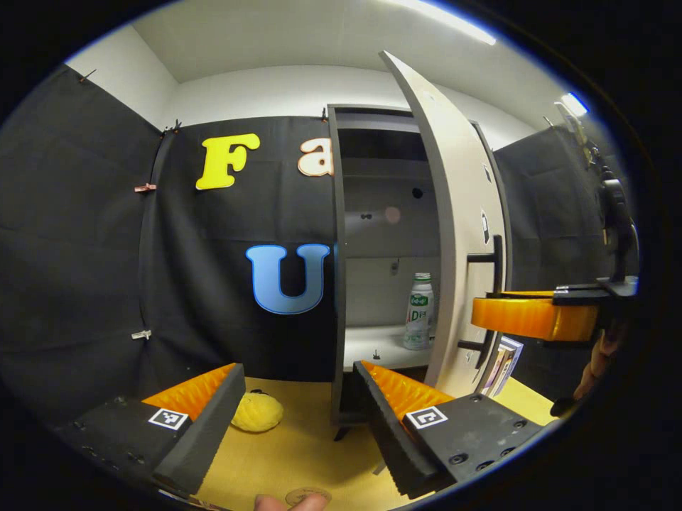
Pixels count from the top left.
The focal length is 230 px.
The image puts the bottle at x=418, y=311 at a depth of 49.2 cm.
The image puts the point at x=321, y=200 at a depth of 89.5 cm.
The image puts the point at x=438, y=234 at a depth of 72.6 cm.
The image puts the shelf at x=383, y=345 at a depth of 52.6 cm.
